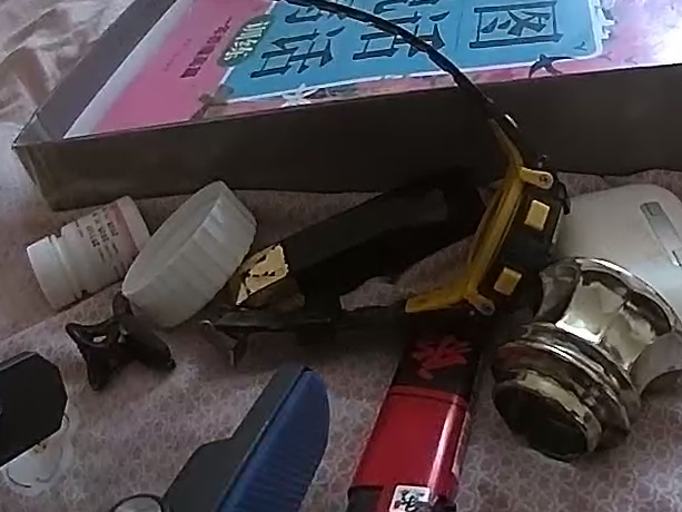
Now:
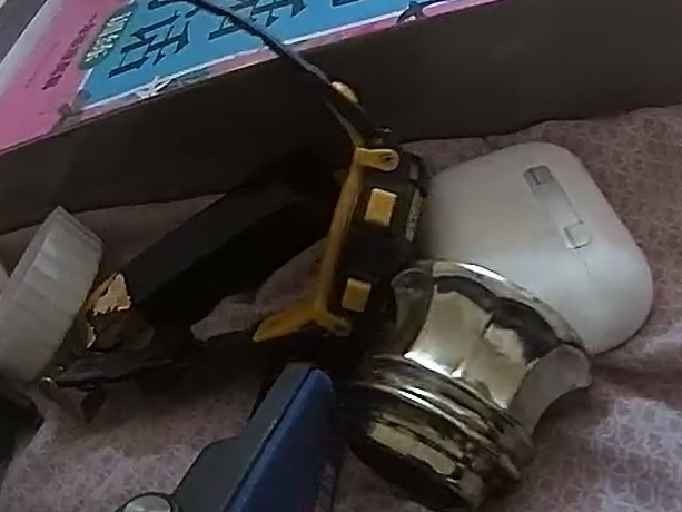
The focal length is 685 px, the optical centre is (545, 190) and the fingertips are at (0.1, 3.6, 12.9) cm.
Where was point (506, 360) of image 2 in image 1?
[635, 334]
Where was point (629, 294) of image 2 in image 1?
out of view
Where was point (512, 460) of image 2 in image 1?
[626, 413]
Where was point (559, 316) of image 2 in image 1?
[672, 310]
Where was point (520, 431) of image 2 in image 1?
[633, 393]
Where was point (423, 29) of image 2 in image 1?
[555, 83]
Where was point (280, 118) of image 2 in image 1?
[433, 140]
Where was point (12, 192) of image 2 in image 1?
[161, 163]
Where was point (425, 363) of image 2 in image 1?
[571, 330]
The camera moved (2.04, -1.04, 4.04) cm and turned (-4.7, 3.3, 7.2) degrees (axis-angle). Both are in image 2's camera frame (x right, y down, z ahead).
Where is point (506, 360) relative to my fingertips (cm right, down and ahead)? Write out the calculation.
Match in image 1: (635, 334)
Lens distortion: small
With the camera's turn undone = (635, 334) rotated by (4.7, -3.3, -7.2) degrees = (608, 266)
Parallax in x = 608 - 506 = 102 px
Pixels from centre = 608 - 545 = 63 px
Depth = (focal length · move right - pixels from centre · move ahead) / parallax = (685 · 2.04 - 63 · 4.04) / 102 = (1397.4 - 254.52) / 102 = 1142.88 / 102 = 11.2 cm
Right of the camera = (x - centre x) · depth / focal length = (506 - 545) · 11.2 / 685 = -0.6 cm
Down from the camera = (y - centre y) · depth / focal length = (360 - 190) · 11.2 / 685 = 2.8 cm
Offset = (right, down, depth) - fingertips = (-0.6, 2.8, 11.2) - (0.1, 3.6, 12.9) = (-0.7, -0.8, -1.7) cm
Between the fingers? maybe
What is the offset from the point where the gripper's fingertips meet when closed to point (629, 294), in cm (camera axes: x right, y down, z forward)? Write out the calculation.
Match in image 1: out of view, so can't triangulate
Depth ≈ 13.5 cm
Right of the camera = (x - centre x) · depth / focal length = (629 - 545) · 13.5 / 685 = 1.7 cm
Down from the camera = (y - centre y) · depth / focal length = (294 - 190) · 13.5 / 685 = 2.0 cm
Offset = (right, down, depth) - fingertips = (1.7, 2.0, 13.5) - (0.1, 3.6, 12.9) = (1.6, -1.6, 0.6) cm
Between the fingers? maybe
